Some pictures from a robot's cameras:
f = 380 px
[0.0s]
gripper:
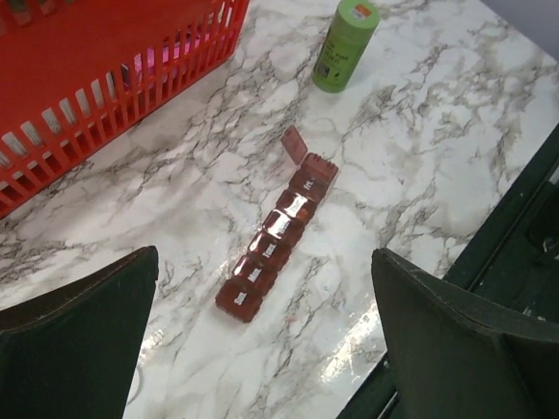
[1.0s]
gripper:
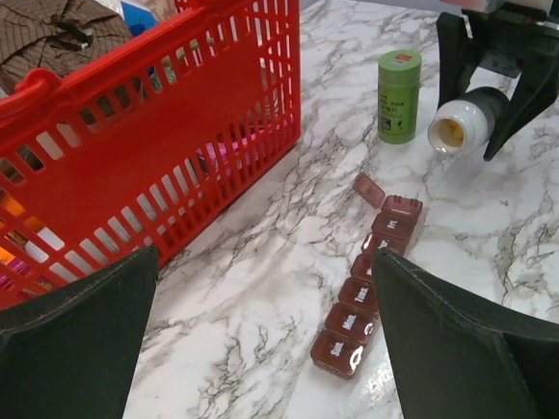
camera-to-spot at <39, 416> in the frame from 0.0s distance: 78 mm
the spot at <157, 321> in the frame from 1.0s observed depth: 386 mm
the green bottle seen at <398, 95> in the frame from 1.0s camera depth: 448 mm
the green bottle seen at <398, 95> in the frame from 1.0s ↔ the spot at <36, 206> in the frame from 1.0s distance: 388 mm
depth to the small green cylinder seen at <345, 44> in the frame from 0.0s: 427 mm
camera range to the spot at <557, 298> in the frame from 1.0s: 327 mm
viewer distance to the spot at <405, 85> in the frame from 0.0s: 534 mm
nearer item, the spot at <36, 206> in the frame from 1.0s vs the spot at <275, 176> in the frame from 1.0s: the spot at <36, 206> in the frame from 1.0s
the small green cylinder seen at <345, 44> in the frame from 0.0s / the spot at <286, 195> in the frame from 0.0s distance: 187 mm
